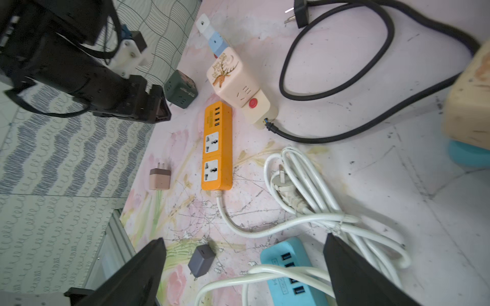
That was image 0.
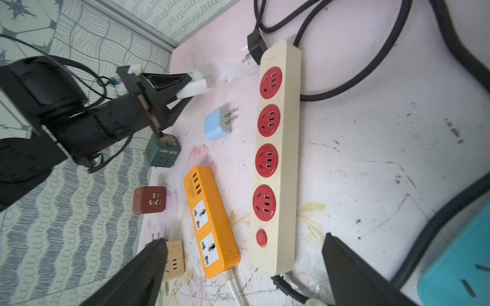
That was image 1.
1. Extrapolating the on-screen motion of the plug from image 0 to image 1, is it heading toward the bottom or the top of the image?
The top
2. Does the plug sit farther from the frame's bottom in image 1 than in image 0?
Yes
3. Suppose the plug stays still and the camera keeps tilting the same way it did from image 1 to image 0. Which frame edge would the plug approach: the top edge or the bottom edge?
The bottom edge
